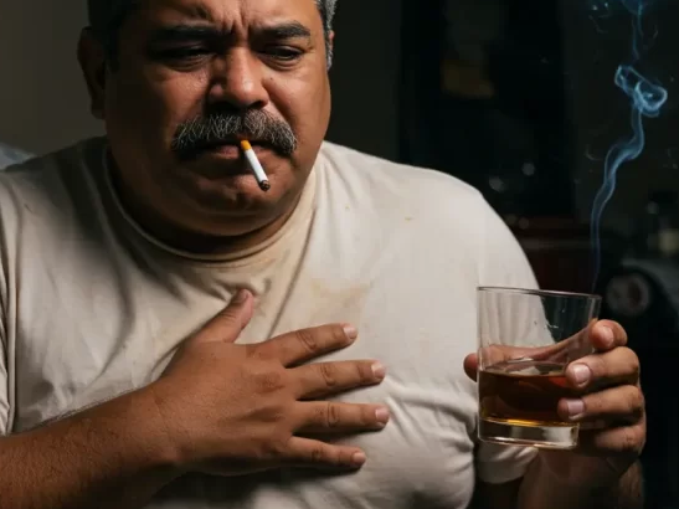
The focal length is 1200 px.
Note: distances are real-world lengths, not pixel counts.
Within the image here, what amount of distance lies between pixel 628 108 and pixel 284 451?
1.92 meters

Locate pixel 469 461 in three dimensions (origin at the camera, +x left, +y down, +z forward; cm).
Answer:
(-16, 25, 147)

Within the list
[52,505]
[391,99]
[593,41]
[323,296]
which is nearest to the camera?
[52,505]

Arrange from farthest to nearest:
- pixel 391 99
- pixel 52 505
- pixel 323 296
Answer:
1. pixel 391 99
2. pixel 323 296
3. pixel 52 505

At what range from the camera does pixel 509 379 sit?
119 centimetres

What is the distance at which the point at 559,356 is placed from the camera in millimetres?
1203

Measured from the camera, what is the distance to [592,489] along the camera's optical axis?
55.2 inches

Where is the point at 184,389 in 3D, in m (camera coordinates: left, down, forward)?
(0.16, 0.14, 1.27)

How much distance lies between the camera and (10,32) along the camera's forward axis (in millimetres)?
3185

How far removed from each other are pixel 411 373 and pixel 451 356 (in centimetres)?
6

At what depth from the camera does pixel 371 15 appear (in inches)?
160

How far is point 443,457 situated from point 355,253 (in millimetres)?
269

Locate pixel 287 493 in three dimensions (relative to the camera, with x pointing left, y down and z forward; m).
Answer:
(0.06, 0.27, 1.36)

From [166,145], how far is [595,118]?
1.91 metres

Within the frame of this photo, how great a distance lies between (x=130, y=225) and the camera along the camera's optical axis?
1467 mm

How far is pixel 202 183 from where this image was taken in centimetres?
135

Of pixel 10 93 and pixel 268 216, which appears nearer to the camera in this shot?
pixel 268 216

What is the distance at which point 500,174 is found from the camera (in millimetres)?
3423

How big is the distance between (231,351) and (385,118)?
2.81m

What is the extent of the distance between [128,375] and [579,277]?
1712 millimetres

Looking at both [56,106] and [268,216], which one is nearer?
[268,216]

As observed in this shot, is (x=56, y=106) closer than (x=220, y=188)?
No

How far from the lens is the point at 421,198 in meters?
1.58
